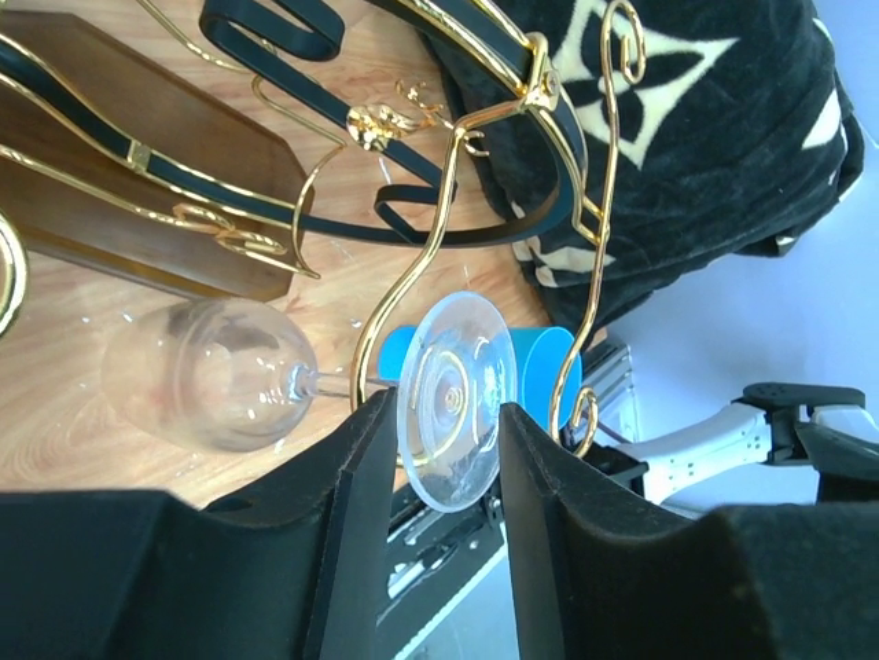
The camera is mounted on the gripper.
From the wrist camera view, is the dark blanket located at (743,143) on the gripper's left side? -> no
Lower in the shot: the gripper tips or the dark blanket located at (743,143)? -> the gripper tips
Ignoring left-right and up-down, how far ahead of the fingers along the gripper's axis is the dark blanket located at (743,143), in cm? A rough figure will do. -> 34 centimetres
